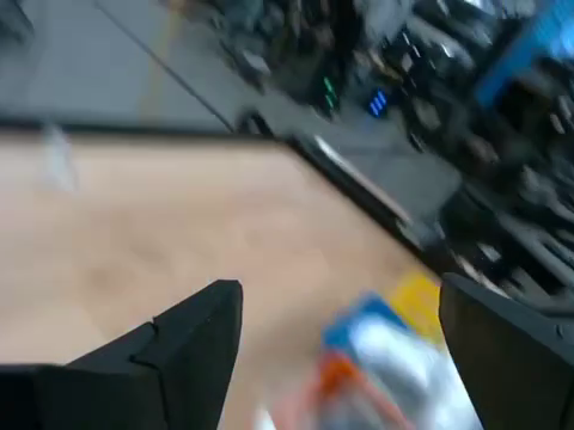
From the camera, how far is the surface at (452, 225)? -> 65.8 centimeters
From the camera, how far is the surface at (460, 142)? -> 39.8 centimeters
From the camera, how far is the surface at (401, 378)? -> 29.4 centimeters
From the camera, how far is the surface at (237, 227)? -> 48.0 centimeters
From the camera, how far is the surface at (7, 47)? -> 258.5 centimeters
